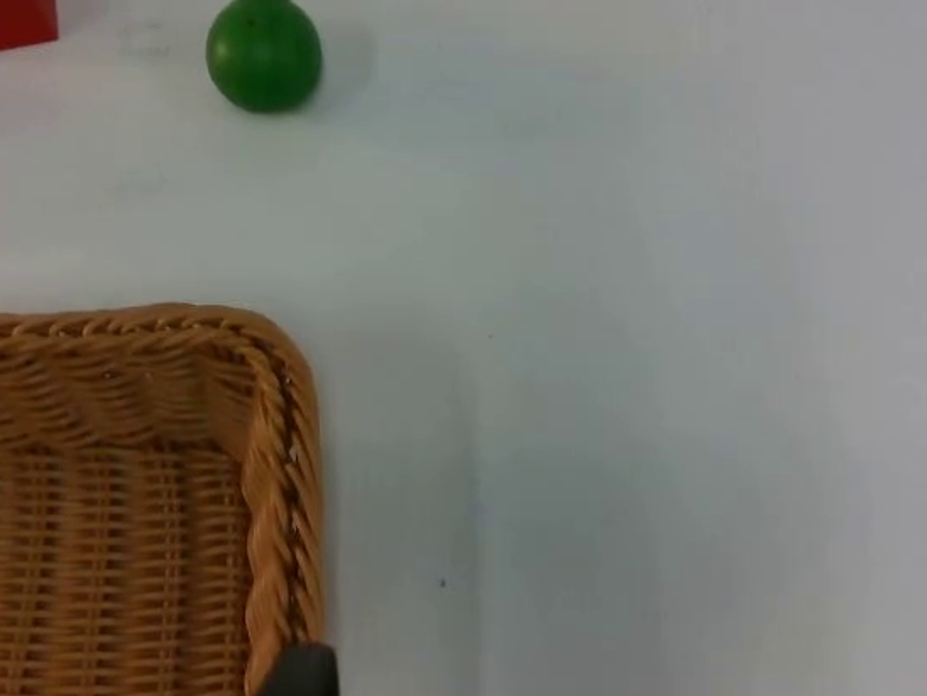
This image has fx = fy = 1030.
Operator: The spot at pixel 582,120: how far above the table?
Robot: Its height is 0.0 centimetres.
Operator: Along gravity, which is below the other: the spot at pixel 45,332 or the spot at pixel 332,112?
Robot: It's the spot at pixel 332,112.
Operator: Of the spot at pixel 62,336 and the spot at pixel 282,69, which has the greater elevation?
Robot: It's the spot at pixel 62,336.
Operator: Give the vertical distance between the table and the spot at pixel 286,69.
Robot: Its height is 2.7 centimetres.
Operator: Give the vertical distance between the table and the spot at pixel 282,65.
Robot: Its height is 2.9 centimetres.
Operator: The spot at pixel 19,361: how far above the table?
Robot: Its height is 5.9 centimetres.
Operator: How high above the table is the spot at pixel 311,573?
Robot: It's 5.4 centimetres up.
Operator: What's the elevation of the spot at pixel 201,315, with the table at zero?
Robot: It's 6.8 centimetres up.
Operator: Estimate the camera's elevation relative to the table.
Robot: The camera is at 36.1 centimetres.
